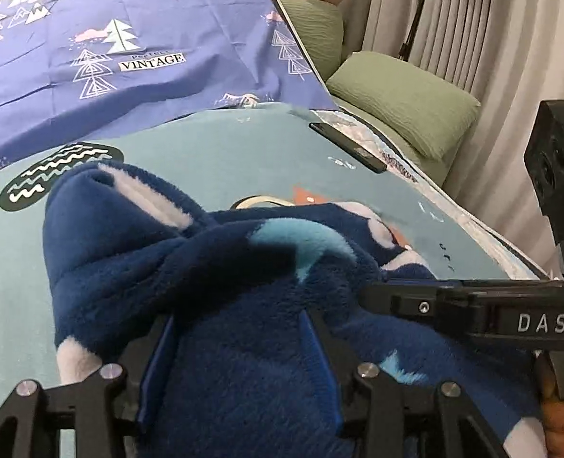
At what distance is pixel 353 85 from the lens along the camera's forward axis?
965mm

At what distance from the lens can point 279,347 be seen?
107 millimetres

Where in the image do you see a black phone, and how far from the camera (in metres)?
(346, 145), 0.491 metres

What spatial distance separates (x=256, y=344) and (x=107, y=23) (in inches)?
33.68

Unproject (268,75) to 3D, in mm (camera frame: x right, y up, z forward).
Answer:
(-24, 416, 727)

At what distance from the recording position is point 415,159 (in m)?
0.81

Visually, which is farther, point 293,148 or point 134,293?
point 293,148

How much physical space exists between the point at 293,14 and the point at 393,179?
839 millimetres

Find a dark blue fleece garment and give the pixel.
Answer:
(154, 251)

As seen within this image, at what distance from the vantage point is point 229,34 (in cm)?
71.5

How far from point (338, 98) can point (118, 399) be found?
1.12 metres

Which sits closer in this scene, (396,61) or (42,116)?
(42,116)

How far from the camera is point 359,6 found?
39.70 inches

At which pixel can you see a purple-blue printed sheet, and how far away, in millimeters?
[58,59], 451 millimeters

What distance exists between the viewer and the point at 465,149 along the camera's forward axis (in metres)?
0.93

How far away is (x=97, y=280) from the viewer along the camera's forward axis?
9.2cm

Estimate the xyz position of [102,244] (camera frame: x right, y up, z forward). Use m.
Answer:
(-0.069, -0.005, 0.099)

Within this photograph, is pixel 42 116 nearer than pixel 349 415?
No

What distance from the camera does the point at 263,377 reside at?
94mm

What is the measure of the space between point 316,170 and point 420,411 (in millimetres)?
329
